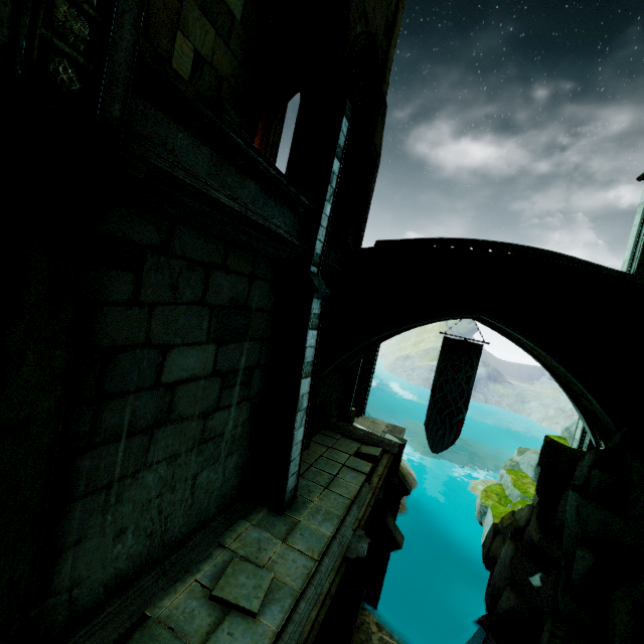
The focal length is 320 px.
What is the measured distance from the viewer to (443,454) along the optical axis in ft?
140

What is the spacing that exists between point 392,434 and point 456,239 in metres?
10.0

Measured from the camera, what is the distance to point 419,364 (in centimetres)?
6316

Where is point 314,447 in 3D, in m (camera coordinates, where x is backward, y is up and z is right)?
(-11.02, -4.29, -0.26)

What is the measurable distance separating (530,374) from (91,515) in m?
90.9

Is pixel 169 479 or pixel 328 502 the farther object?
pixel 328 502

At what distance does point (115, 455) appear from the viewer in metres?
4.09

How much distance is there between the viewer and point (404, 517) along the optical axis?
1859 centimetres

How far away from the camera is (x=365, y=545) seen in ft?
22.9

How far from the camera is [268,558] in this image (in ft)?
19.7

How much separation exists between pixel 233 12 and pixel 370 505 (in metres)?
10.4

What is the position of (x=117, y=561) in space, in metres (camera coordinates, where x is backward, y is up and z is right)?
(-4.51, -3.36, -2.87)

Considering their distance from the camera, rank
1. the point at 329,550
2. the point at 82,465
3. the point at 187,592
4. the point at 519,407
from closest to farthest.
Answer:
the point at 82,465 < the point at 187,592 < the point at 329,550 < the point at 519,407

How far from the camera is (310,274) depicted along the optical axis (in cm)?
720

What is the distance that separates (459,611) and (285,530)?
12.3 meters

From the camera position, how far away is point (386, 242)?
557 inches

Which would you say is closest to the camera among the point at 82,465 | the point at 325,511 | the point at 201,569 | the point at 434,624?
the point at 82,465

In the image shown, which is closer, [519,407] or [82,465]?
[82,465]

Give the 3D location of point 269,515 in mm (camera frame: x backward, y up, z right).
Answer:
(-7219, -4343, -1184)

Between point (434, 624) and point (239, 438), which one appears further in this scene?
point (434, 624)

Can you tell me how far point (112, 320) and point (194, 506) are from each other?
405 cm

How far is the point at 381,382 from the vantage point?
6312cm

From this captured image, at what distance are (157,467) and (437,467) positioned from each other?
26838 mm
